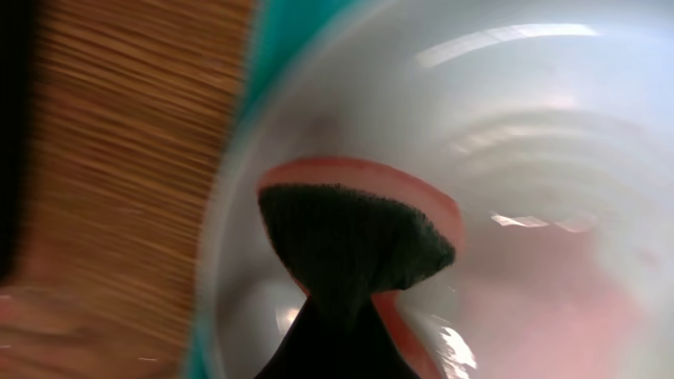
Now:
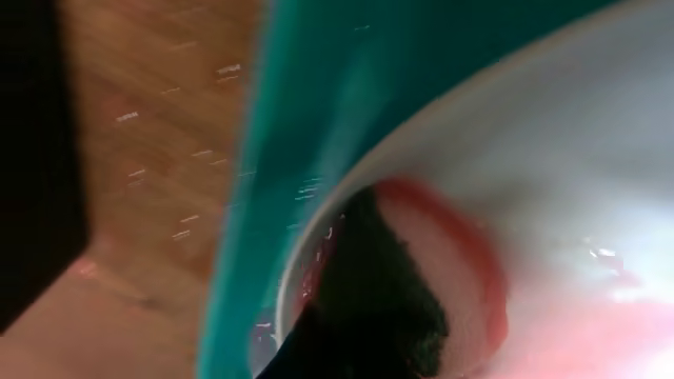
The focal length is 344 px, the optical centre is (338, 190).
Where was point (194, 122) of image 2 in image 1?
[129, 108]
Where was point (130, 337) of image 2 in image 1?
out of view
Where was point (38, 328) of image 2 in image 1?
out of view
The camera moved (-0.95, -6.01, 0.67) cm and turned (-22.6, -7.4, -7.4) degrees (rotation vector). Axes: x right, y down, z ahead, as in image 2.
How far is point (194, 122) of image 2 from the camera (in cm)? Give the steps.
Match in image 1: (129, 108)
Lens distortion: small
With the camera's turn undone = (129, 108) rotated by (22.6, 7.4, 7.4) degrees = (173, -76)
Shift in y = -76 - 122 = -198 px
Pixels from centre = -76 - 190 = -266 px
Depth = (focal length * move down - pixels from centre * move ahead) / shift = (344 * (-6.01) - (-266) * 0.67) / (-198) = (-2067.44 - (-178.22)) / (-198) = -1889.22 / (-198) = 9.5 cm
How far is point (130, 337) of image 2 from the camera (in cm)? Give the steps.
Match in image 1: out of view, so can't triangulate
Estimated depth ~ 16.8 cm
